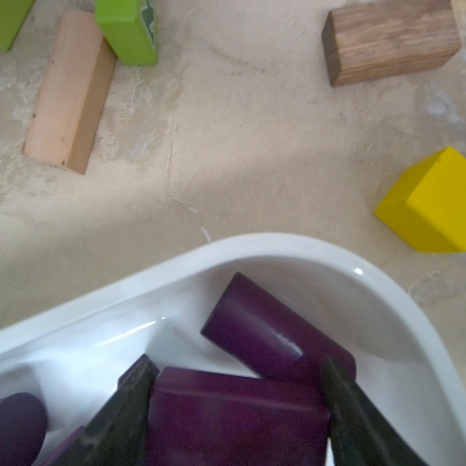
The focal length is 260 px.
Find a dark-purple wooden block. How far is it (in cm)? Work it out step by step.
Position in the image: (220, 419)
Opposite edges: (148, 416), (329, 416)
Span in the image = 329 - 148 = 181 px
True span ~ 5.4 cm
Depth = focal length * true span / span in the image = 260 * 5.4 / 181 = 7.8 cm
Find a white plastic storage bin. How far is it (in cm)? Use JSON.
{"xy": [62, 355], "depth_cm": 13.6}
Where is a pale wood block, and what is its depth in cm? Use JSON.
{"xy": [70, 102], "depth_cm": 13.2}
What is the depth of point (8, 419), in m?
0.117
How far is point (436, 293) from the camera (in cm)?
13.3
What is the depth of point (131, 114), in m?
0.146
